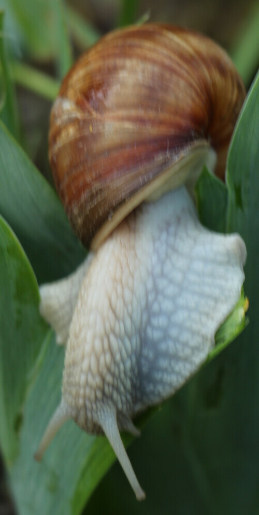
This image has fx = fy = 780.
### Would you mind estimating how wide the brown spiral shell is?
~3.7 cm.

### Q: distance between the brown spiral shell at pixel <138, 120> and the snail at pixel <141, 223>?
~2.0 cm.

